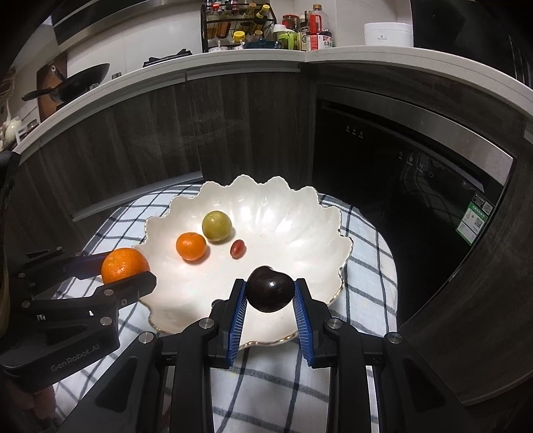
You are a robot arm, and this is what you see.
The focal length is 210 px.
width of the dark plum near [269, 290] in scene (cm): 2.8
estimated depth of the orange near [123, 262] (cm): 12.6
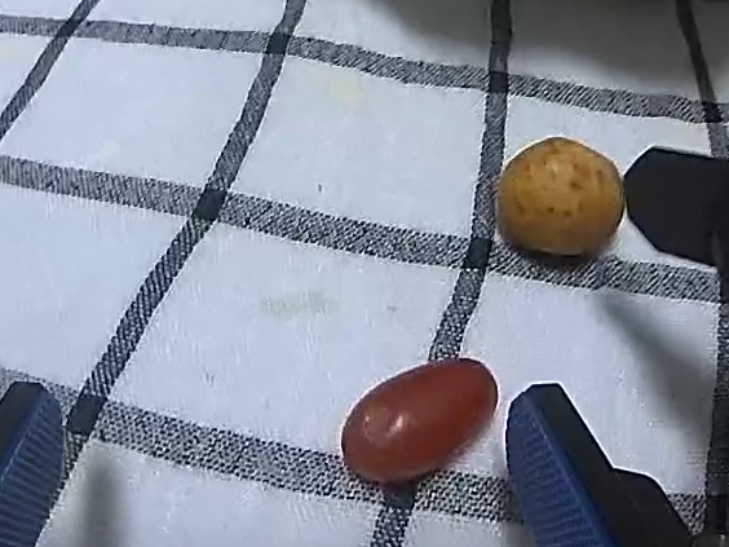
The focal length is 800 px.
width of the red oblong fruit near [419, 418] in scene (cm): 1.8
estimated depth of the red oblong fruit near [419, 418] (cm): 13.2
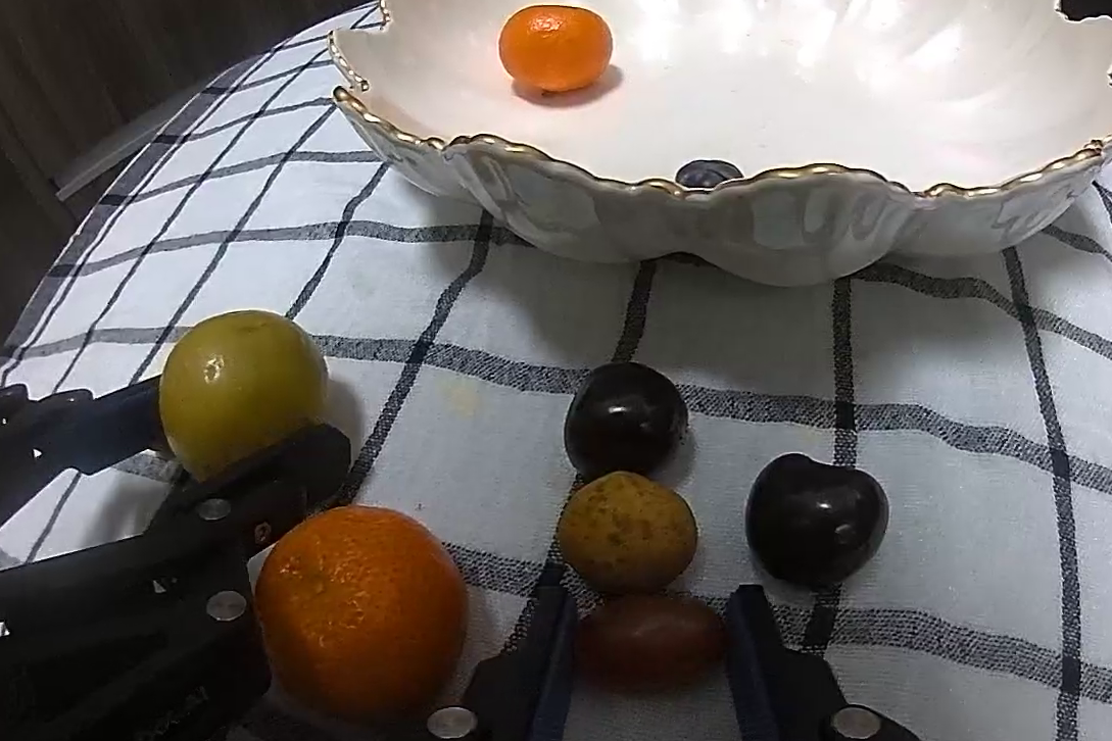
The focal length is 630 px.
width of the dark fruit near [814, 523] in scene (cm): 2.8
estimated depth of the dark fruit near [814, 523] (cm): 11.7
